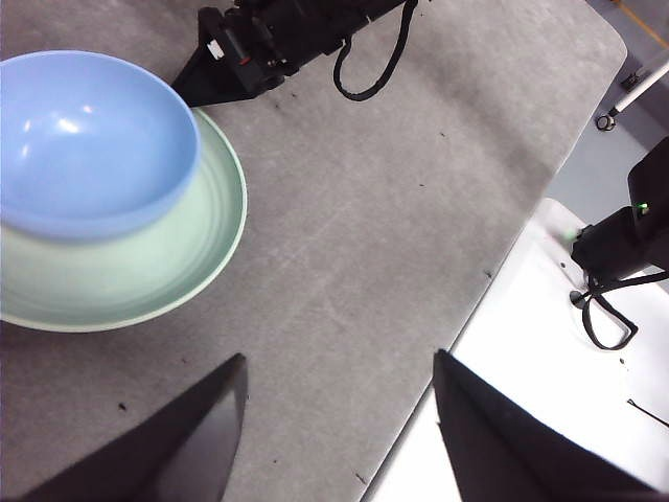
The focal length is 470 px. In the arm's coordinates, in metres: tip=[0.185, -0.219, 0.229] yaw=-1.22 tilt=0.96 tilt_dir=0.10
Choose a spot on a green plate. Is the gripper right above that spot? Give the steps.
Green plate: pixel (136, 282)
Where the gripper would land: (231, 471)
Gap right in the picture ~ -0.075 m
Gap up in the picture ~ 0.101 m
Picture right, in the arm's axes = (cos(yaw), sin(yaw)) = (cos(-1.22), sin(-1.22)) = (0.344, -0.939)
Picture up, in the arm's axes = (-sin(yaw), cos(yaw)) = (0.939, 0.344)
Move = gap right * picture right + gap up * picture up = -0.075 * (0.344, -0.939) + 0.101 * (0.939, 0.344) = (0.069, 0.105) m
Goal = tip + move = (0.185, -0.219) + (0.069, 0.105) = (0.254, -0.114) m
Length of the move = sqrt(0.069**2 + 0.105**2) = 0.126 m
Lined up (within 0.02 m)? 0.126 >= 0.02, so no
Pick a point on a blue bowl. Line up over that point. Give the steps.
Blue bowl: pixel (90, 140)
Where the gripper would land: (231, 471)
Gap right in the picture ~ -0.119 m
Gap up in the picture ~ 0.182 m
Picture right, in the arm's axes = (cos(yaw), sin(yaw)) = (cos(-1.22), sin(-1.22)) = (0.344, -0.939)
Picture up, in the arm's axes = (-sin(yaw), cos(yaw)) = (0.939, 0.344)
Move = gap right * picture right + gap up * picture up = -0.119 * (0.344, -0.939) + 0.182 * (0.939, 0.344) = (0.130, 0.174) m
Goal = tip + move = (0.185, -0.219) + (0.130, 0.174) = (0.315, -0.045) m
Length of the move = sqrt(0.130**2 + 0.174**2) = 0.217 m
Lined up before moving (within 0.02 m)? 0.217 >= 0.02, so no
